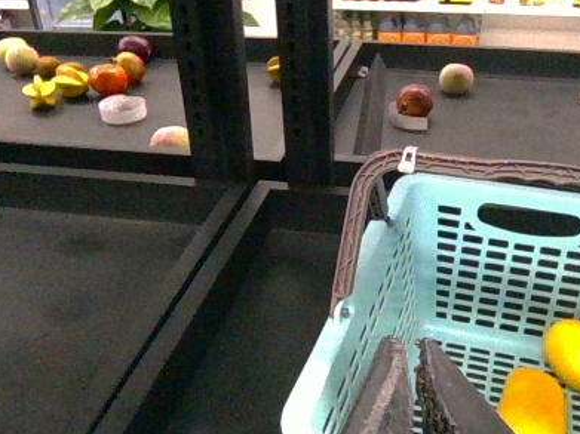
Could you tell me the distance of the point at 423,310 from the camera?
68.8 centimetres

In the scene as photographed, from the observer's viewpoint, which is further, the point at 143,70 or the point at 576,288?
the point at 143,70

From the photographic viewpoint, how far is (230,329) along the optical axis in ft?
2.36

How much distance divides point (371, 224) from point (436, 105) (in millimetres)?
932

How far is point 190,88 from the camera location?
872 mm

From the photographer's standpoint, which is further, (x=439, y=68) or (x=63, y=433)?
(x=439, y=68)

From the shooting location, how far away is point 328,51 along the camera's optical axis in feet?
2.78

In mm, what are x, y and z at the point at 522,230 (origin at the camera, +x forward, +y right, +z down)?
(609, 248, 14)

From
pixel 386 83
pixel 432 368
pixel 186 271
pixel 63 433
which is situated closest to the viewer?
pixel 432 368

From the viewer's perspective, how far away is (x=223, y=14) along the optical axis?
32.86 inches

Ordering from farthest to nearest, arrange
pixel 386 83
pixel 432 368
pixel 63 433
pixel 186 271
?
pixel 386 83, pixel 186 271, pixel 63 433, pixel 432 368

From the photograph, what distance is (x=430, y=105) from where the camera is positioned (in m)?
1.27

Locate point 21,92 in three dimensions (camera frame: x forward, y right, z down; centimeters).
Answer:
(158.0, -68.0, -31.7)

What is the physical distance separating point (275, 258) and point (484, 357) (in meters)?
0.34

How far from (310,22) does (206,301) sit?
1.314 feet

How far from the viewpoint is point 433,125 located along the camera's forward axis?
127.2cm

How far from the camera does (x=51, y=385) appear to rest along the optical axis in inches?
26.17

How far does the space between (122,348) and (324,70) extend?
47.0cm

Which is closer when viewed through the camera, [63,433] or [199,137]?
[63,433]

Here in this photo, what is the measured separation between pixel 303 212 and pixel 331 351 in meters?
0.50

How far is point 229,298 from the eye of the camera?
75.6cm

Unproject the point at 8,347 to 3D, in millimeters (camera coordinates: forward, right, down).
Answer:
(727, -331, 155)

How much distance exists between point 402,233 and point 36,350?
0.45 metres
